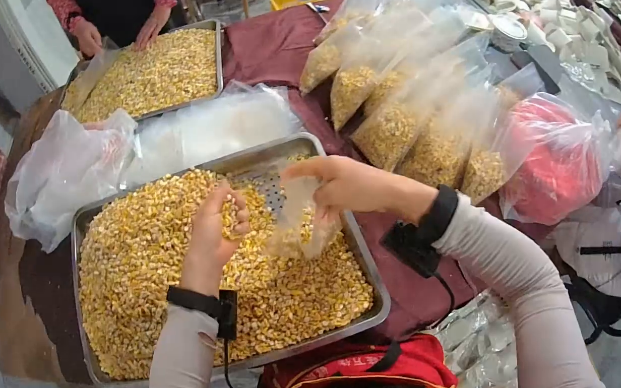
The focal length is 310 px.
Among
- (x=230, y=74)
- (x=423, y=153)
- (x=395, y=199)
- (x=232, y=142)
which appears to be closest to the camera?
(x=395, y=199)

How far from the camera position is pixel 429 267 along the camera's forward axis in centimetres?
31.3

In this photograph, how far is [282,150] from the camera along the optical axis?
62.6 centimetres

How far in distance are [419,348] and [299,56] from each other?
0.745m

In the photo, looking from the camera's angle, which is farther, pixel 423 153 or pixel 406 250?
pixel 423 153

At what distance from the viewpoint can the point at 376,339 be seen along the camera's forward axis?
19.04 inches

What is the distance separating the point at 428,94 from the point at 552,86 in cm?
40.1

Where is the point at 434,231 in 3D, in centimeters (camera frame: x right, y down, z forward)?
(12.3, 3.9, 29.1)

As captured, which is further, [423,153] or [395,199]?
[423,153]

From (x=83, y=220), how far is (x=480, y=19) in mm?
1170

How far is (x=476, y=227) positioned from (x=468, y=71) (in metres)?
0.468

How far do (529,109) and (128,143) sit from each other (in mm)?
914

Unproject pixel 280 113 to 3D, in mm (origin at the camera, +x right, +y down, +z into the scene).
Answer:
(-67, -175, 658)

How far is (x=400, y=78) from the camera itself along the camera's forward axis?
0.613 m

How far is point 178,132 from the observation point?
0.645m

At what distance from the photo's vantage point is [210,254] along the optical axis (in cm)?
37.0

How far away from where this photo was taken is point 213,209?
0.388m

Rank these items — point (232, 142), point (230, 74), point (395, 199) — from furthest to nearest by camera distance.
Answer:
point (230, 74) > point (232, 142) > point (395, 199)

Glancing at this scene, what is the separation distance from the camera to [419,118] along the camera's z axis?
1.817ft

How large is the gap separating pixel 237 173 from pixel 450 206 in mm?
455

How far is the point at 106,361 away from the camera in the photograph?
42.6 cm

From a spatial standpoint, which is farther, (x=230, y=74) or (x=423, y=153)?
(x=230, y=74)

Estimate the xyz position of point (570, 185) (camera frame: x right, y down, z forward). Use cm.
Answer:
(51.8, -0.3, 45.6)
